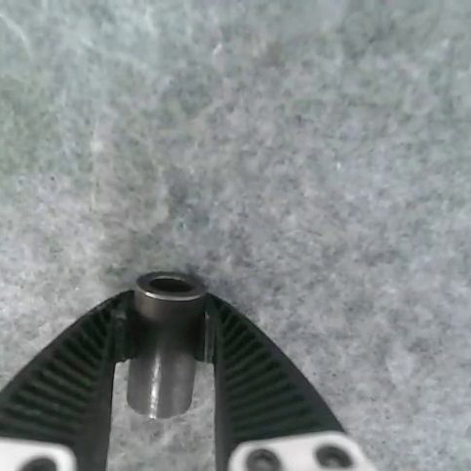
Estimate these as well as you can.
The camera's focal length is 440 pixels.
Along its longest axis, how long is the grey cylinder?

3.7 centimeters.

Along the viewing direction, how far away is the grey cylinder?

10.6 centimeters.

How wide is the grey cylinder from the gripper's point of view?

1.5 centimeters.

